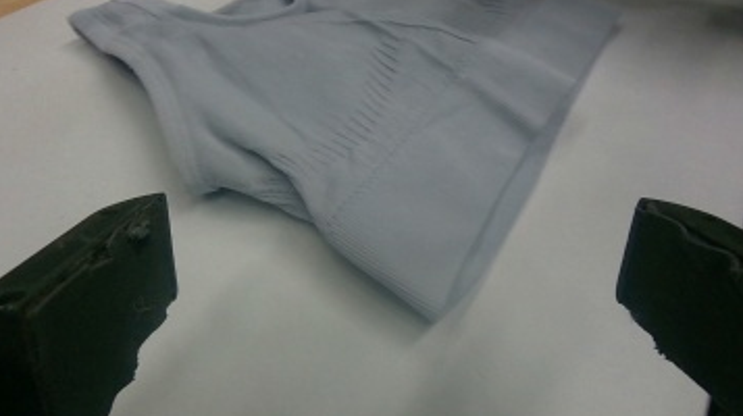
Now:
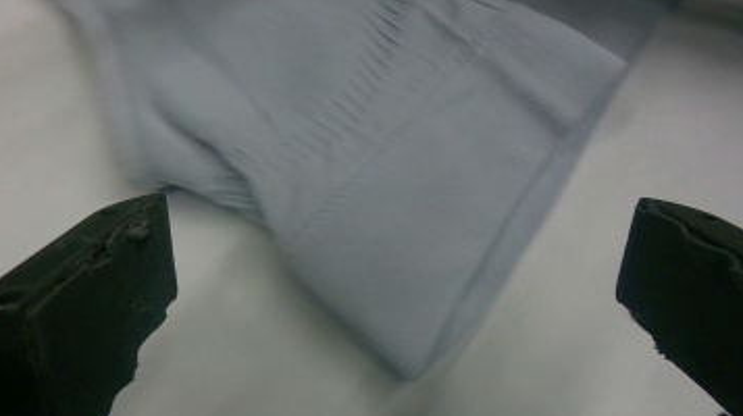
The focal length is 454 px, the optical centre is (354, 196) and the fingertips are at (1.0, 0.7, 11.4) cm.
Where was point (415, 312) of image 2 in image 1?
[432, 270]
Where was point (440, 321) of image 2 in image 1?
[451, 277]
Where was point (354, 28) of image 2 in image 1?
[361, 60]
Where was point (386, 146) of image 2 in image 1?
[396, 150]
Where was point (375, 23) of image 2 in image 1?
[377, 56]
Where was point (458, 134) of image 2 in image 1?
[451, 139]
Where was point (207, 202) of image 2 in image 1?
[252, 201]
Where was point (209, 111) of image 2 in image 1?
[252, 127]
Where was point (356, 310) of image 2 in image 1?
[387, 271]
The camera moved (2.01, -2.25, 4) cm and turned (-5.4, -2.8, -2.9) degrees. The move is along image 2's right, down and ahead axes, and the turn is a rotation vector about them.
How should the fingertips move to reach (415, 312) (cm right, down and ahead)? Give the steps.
Same point in image 1: (432, 270)
Lens distortion: small
With the camera's turn undone = (432, 270) rotated by (5.4, 2.8, 2.9) degrees = (451, 231)
Disparity in y = 231 - 312 = -81 px
Pixels from centre = 231 - 196 = 35 px
Depth = (focal length * move down - pixels from centre * move ahead) / disparity = (454 * (-2.25) - 35 * 4) / (-81) = (-1021.5 - 140) / (-81) = -1161.5 / (-81) = 14.3 cm
Right of the camera = (x - centre x) * depth / focal length = (415 - 354) * 14.3 / 454 = 1.9 cm
Down from the camera = (y - centre y) * depth / focal length = (312 - 196) * 14.3 / 454 = 3.7 cm
From the fingertips = (right, down, depth) - fingertips = (1.9, 3.7, 14.3) - (1.0, 0.7, 11.4) = (0.9, 3.0, 2.9) cm
Between the fingers? no
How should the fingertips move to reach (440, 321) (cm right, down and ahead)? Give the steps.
Same point in image 1: (451, 277)
Lens distortion: small
With the camera's turn undone = (451, 277) rotated by (5.4, 2.8, 2.9) degrees = (470, 239)
Disparity in y = 239 - 321 = -82 px
Pixels from centre = 239 - 196 = 43 px
Depth = (focal length * move down - pixels from centre * move ahead) / disparity = (454 * (-2.25) - 43 * 4) / (-82) = (-1021.5 - 172) / (-82) = -1193.5 / (-82) = 14.6 cm
Right of the camera = (x - centre x) * depth / focal length = (440 - 354) * 14.6 / 454 = 2.8 cm
Down from the camera = (y - centre y) * depth / focal length = (321 - 196) * 14.6 / 454 = 4.0 cm
From the fingertips = (right, down, depth) - fingertips = (2.8, 4.0, 14.6) - (1.0, 0.7, 11.4) = (1.8, 3.3, 3.2) cm
Between the fingers? no
